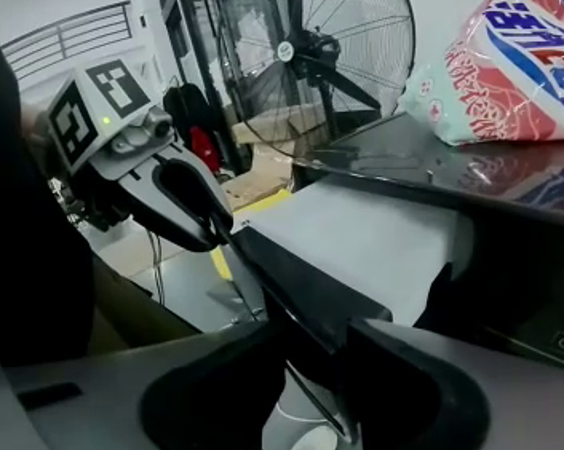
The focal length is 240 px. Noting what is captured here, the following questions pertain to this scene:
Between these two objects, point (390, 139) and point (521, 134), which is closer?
point (521, 134)

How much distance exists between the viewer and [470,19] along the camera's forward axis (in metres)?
0.148

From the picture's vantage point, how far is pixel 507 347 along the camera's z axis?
116 mm

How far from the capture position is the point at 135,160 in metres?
0.202

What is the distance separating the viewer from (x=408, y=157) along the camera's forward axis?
191 mm

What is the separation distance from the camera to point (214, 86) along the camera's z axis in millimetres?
2704

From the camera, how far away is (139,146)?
20.2cm

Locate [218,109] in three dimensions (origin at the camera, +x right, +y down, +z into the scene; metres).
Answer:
(-0.827, -1.425, 2.818)

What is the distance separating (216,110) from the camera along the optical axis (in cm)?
283.1

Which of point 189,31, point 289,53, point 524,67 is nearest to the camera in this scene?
point 524,67

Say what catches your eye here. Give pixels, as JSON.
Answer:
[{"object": "drawer", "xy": [352, 246]}]

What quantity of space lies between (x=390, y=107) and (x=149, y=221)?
2.260ft

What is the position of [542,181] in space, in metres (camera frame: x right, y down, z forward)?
(0.157, -0.024, 0.096)

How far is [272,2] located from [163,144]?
1.822 m

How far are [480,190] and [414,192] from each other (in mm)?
49

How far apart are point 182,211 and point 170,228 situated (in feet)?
0.063

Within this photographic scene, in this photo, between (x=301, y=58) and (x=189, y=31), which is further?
(x=189, y=31)

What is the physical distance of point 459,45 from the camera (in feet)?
0.517
